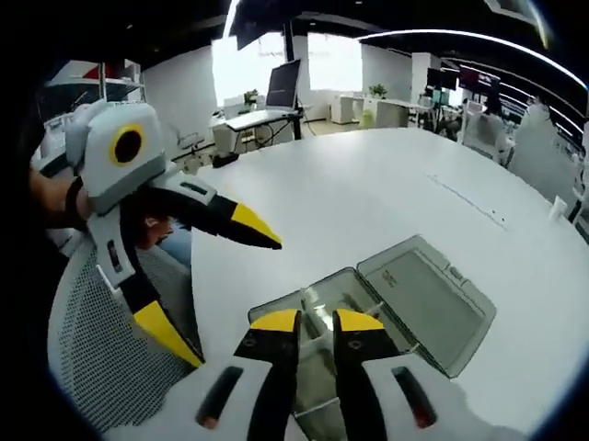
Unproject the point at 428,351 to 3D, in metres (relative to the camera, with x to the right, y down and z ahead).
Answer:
(0.102, 0.111, 0.115)

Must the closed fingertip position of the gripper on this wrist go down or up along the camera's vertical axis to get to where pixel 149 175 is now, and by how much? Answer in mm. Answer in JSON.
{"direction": "up", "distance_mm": 95}

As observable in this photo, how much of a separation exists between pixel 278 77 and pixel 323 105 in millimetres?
4170

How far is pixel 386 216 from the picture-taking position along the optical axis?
0.33 m

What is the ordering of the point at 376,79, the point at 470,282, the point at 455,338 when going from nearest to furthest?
the point at 455,338, the point at 470,282, the point at 376,79

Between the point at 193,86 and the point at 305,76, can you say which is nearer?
the point at 193,86

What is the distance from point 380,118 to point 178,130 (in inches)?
168.89

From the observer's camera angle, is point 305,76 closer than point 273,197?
No

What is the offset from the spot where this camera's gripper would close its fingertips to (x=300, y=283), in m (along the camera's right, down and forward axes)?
(-0.023, 0.022, 0.110)

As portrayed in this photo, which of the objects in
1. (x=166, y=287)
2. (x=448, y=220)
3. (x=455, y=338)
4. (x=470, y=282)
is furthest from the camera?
(x=448, y=220)

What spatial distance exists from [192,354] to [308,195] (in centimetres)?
35.4

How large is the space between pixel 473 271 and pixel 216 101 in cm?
456.9

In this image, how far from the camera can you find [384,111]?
3.26 metres

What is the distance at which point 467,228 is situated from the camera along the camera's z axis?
0.929 feet

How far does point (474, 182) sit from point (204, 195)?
0.67 meters

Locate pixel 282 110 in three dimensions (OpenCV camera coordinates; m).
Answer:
(-0.118, -0.498, 0.755)

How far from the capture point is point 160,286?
0.625 ft

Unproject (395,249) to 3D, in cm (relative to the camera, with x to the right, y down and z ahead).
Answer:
(10.8, 3.4, 22.7)

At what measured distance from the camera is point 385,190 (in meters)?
0.40

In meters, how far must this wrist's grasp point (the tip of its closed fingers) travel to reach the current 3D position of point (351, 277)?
0.07

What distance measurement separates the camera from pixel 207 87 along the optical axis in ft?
9.59

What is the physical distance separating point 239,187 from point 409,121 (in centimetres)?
442.5

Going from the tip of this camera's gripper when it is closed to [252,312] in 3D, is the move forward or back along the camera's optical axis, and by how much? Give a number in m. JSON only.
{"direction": "forward", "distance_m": 0.033}

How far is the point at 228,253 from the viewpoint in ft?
0.94

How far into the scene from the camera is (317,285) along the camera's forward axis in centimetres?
18.6

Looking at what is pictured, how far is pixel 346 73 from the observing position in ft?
12.62

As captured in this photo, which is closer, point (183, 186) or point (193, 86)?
point (183, 186)
